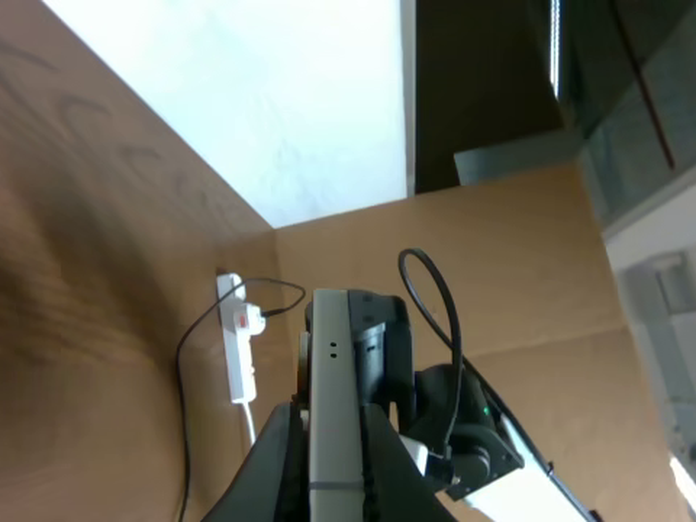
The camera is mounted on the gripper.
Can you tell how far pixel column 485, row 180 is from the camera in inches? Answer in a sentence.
Measured from the camera, pixel column 485, row 180 is 44.9 inches away.
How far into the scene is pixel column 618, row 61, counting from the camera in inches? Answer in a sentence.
The estimated depth of pixel column 618, row 61 from the camera is 98.6 inches.
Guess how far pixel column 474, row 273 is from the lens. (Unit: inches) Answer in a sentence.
Pixel column 474, row 273 sits 43.0 inches from the camera.
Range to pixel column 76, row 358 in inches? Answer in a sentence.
In camera coordinates, pixel column 76, row 358 has a depth of 15.9 inches.
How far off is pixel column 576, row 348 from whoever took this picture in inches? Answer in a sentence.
The distance from the camera to pixel column 576, row 348 comes out to 39.9 inches.
